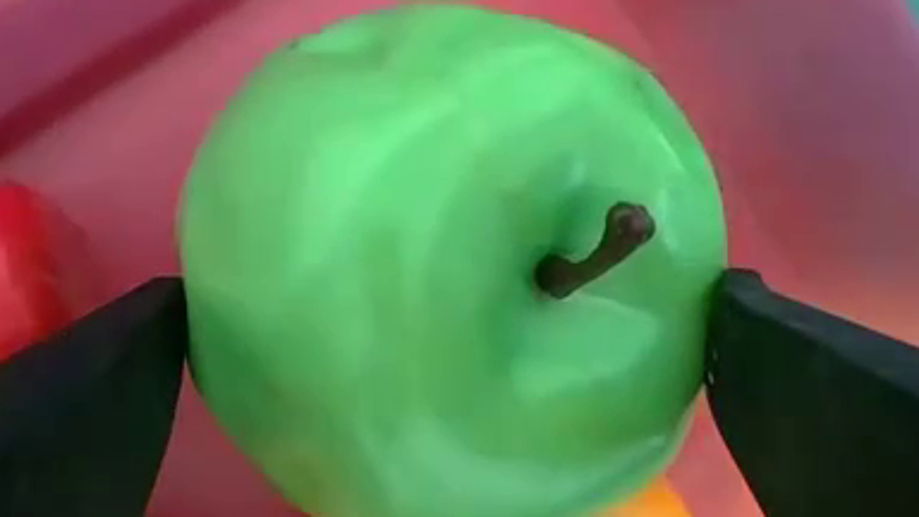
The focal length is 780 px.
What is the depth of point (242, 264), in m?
0.085
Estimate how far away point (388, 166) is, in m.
0.080
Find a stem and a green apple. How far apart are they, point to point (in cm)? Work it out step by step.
Stem: at (606, 250), depth ≈ 8.1 cm
Green apple: at (429, 266), depth ≈ 7.9 cm
Difference across the image ≈ 1.9 cm
Depth difference = 8.1 − 7.9 = 0.2 cm
Distance = √(difference across the image² + depth difference²) = √(1.9² + 0.2²) = 1.9 cm
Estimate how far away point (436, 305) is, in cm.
7.9
